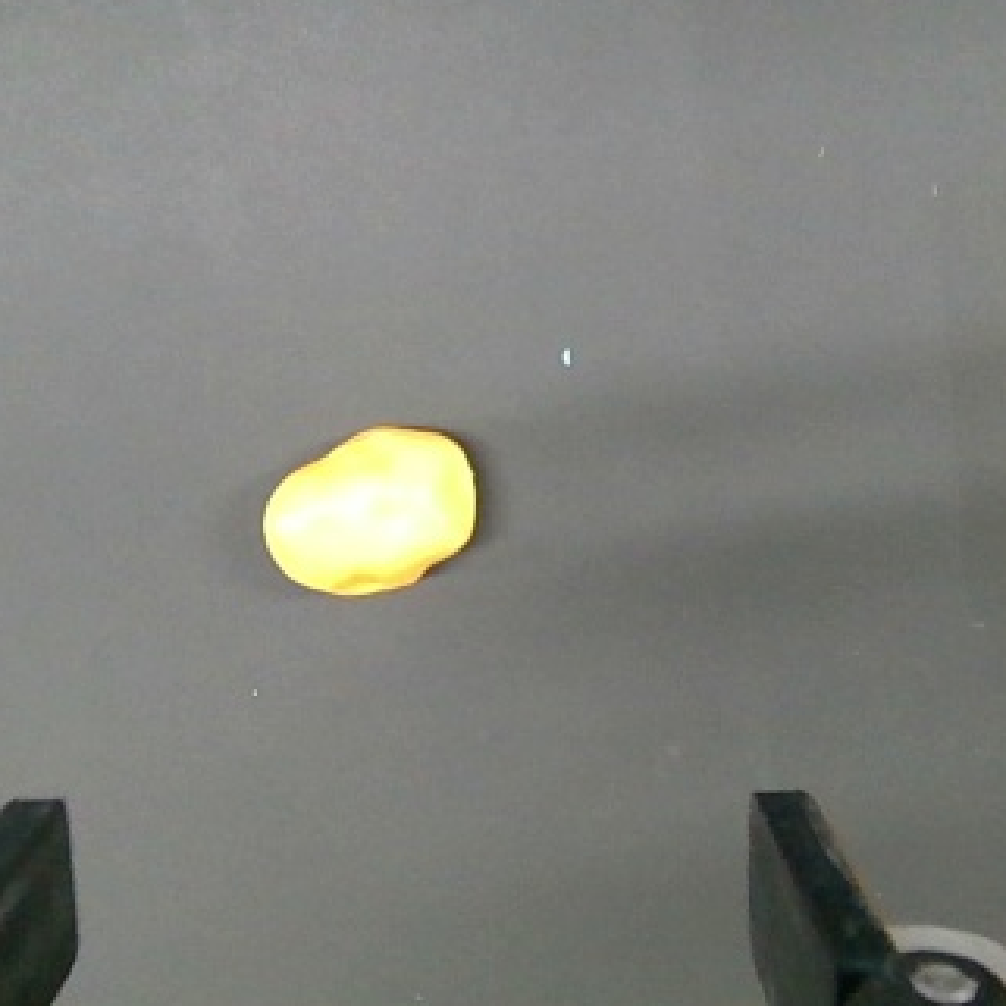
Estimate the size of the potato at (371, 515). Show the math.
Real size ≈ 9.6 cm
Opposite edges: (280, 569), (470, 459)
Apparent size = sqrt((470 - 280)^2 + (569 - 459)^2) = 220 px
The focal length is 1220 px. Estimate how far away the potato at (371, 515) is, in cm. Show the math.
Depth = focal length * real size / apparent size = 1220 * 9.6 / 220 = 53.2 cm
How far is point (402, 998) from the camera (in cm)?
61.6
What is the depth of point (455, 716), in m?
0.59
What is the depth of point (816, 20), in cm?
52.1
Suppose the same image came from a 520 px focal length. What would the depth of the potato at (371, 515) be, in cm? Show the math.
Depth = focal length * real size / apparent size = 520 * 9.6 / 220 = 22.7 cm
